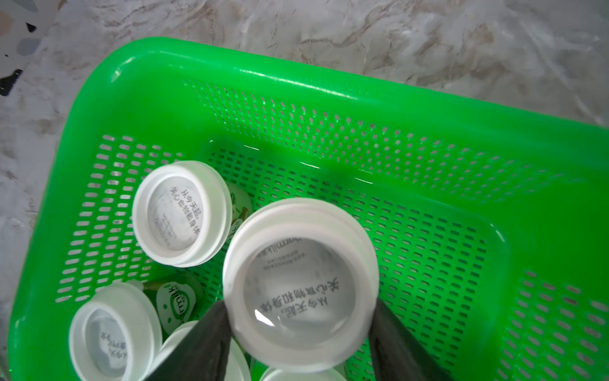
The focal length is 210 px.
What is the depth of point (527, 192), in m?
0.130
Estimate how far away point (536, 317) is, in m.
0.148
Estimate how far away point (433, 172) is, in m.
0.150
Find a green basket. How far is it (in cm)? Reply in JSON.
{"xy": [472, 185], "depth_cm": 14.7}
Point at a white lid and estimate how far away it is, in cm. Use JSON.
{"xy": [115, 340], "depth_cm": 16.2}
